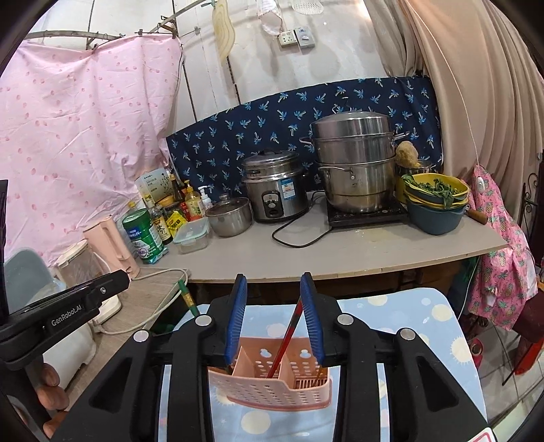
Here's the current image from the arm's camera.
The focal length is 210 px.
<question>If the stacked steel steamer were exchanged with the rice cooker, would the stacked steel steamer have to travel rightward in the camera's view?</question>
<answer>no</answer>
<question>To switch this shot from landscape to portrait, suppose you rotate it a quarter turn to the left, counterclockwise. Would the rice cooker then sit above or below the stacked steel steamer?</question>
<answer>below</answer>
